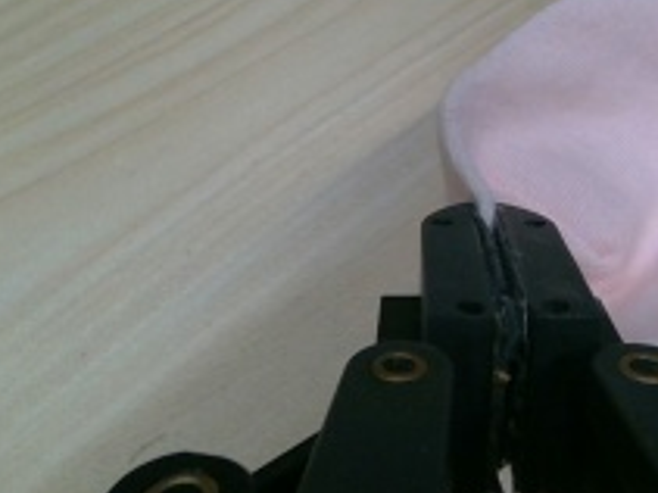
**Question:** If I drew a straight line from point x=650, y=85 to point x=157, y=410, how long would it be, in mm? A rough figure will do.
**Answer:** 129 mm.

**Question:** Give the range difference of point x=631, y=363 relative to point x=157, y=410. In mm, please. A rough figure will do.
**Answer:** -86 mm.

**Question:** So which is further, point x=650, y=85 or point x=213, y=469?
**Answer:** Point x=650, y=85.

